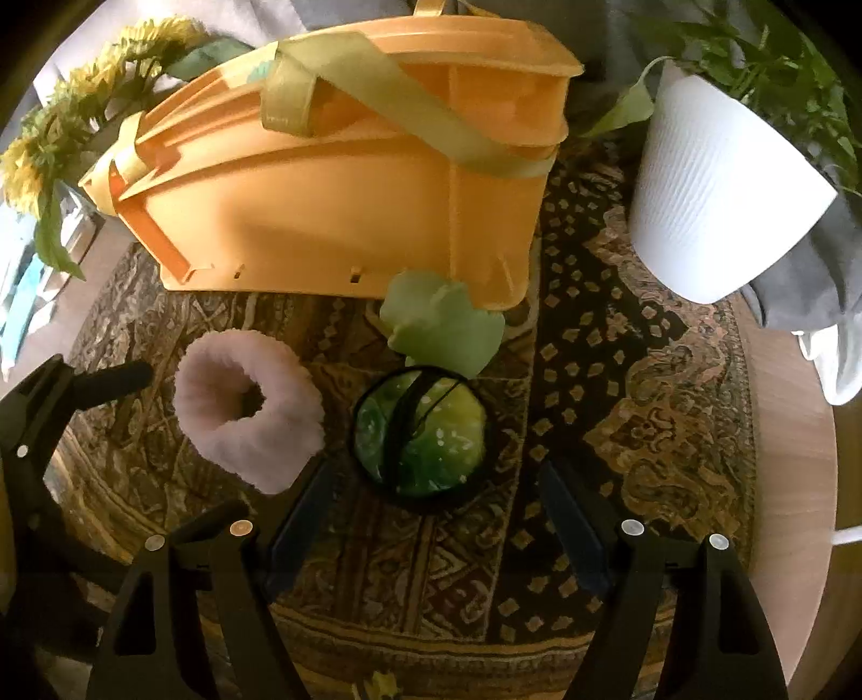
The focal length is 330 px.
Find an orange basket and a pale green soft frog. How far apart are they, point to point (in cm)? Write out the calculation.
Orange basket: at (345, 183), depth: about 12.8 cm
Pale green soft frog: at (442, 323), depth: about 14.6 cm
Offset in the image plane: about 7.6 cm
Depth offset = 14.6 - 12.8 = 1.8 cm
Straight-line distance = sqrt(offset in the image plane^2 + depth offset^2) = sqrt(7.6^2 + 1.8^2) = 7.8 cm
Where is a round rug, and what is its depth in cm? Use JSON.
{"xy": [647, 377], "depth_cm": 17.5}
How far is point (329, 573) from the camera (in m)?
0.140
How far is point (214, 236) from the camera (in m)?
0.169
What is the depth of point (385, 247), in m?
0.169
